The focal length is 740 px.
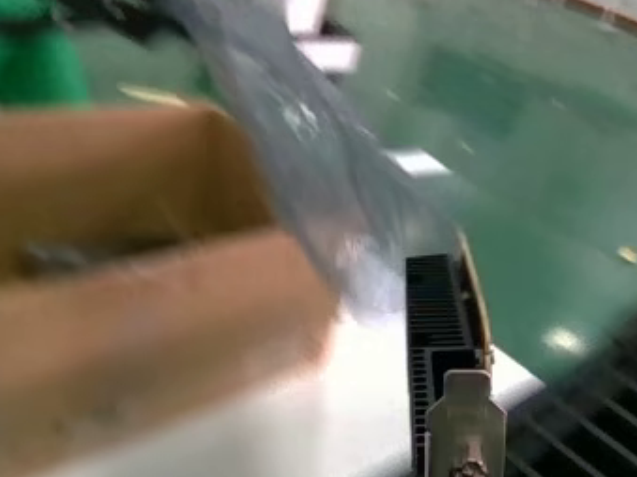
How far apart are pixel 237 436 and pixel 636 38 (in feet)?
22.230

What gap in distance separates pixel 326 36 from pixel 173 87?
74.3 centimetres

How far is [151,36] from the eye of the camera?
0.344 m

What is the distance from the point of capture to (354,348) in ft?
2.398

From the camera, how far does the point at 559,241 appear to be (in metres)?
2.767

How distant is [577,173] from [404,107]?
913 millimetres

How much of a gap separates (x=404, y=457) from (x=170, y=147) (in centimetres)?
37.6

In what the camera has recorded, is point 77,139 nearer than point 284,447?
No

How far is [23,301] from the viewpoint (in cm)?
44.4

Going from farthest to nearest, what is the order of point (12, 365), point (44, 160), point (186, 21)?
point (44, 160) → point (12, 365) → point (186, 21)

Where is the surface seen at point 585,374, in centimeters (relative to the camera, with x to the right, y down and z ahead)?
(19.5, 10.0, 51.9)

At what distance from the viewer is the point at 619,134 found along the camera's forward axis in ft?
13.506

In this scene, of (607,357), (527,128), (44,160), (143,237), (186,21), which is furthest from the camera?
(527,128)

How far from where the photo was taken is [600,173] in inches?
137.98

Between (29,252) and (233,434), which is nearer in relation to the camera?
(233,434)

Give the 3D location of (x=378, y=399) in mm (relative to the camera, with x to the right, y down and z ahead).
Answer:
(56, 147, 673)

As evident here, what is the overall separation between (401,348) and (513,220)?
7.221 feet

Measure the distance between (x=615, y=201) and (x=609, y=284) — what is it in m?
0.816

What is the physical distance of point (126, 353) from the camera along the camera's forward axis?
0.517 meters

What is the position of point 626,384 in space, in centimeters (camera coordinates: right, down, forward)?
(23.9, 11.4, 54.7)

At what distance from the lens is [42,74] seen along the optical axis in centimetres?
157.4

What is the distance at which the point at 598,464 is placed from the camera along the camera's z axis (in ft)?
1.594
